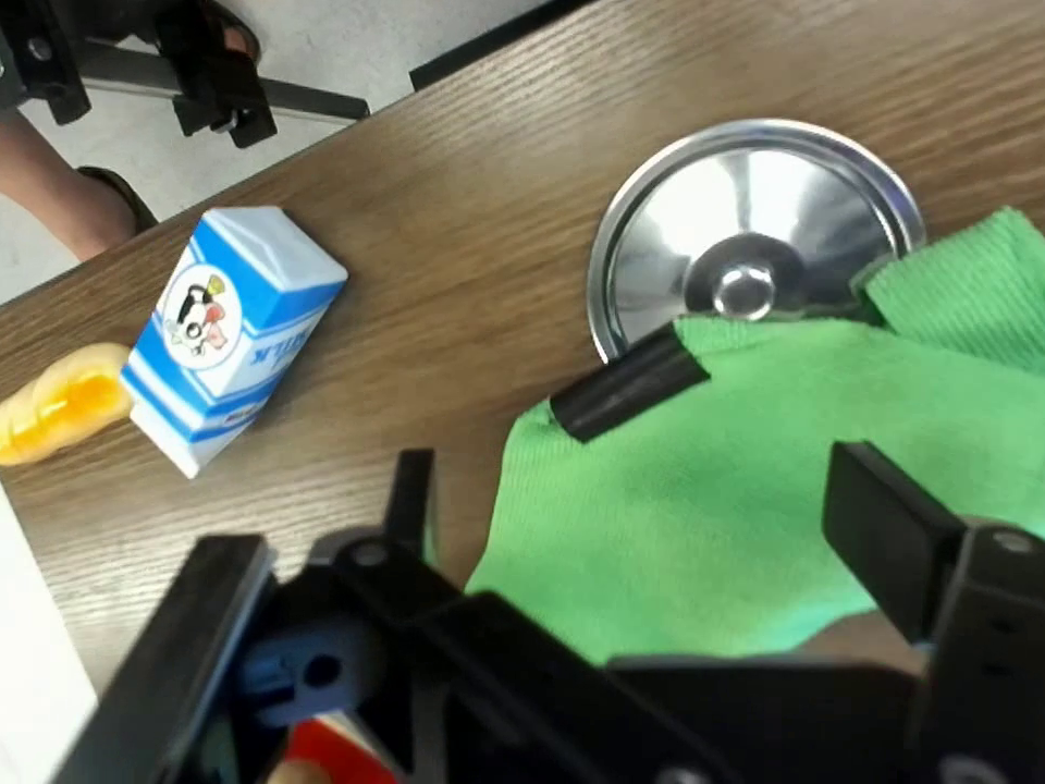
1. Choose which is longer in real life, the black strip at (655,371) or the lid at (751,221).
The lid.
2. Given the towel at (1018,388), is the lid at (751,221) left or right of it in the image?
Left.
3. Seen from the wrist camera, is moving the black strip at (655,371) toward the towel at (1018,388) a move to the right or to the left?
Right.
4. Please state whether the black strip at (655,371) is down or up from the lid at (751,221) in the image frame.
Down.
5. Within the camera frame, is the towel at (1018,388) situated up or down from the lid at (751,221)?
Down.
